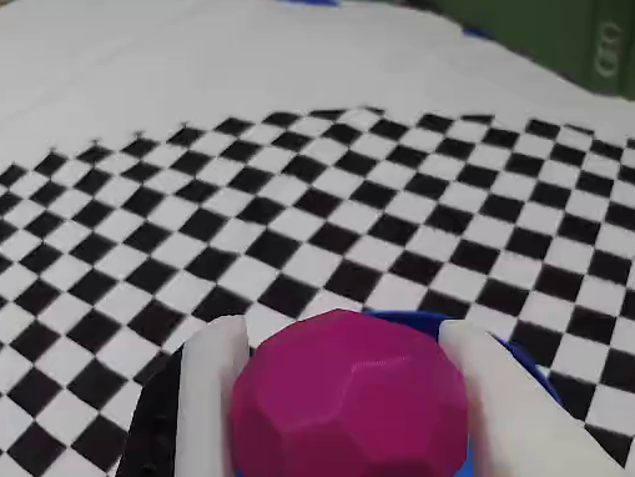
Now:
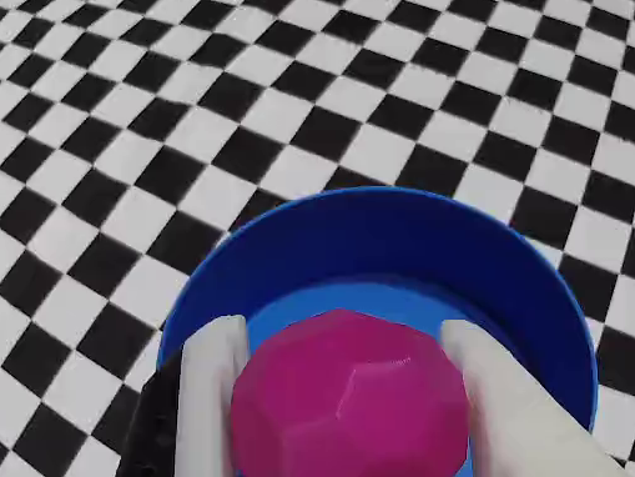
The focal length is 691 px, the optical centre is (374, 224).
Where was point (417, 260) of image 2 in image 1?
hidden
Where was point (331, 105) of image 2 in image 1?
[357, 258]
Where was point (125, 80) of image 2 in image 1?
[180, 230]
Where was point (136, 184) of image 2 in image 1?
[193, 313]
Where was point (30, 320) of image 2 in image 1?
[98, 412]
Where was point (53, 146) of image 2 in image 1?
[117, 278]
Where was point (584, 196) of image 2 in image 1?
[569, 326]
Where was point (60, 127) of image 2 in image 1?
[124, 264]
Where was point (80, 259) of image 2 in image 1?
[144, 368]
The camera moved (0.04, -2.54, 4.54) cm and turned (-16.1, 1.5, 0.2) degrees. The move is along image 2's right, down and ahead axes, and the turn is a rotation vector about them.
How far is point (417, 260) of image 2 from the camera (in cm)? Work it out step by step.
In image 1: hidden, so can't triangulate
Depth ≈ 19.8 cm
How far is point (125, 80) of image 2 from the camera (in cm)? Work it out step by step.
In image 1: (180, 230)
Lens distortion: too large to triangulate
Depth ≈ 25.2 cm
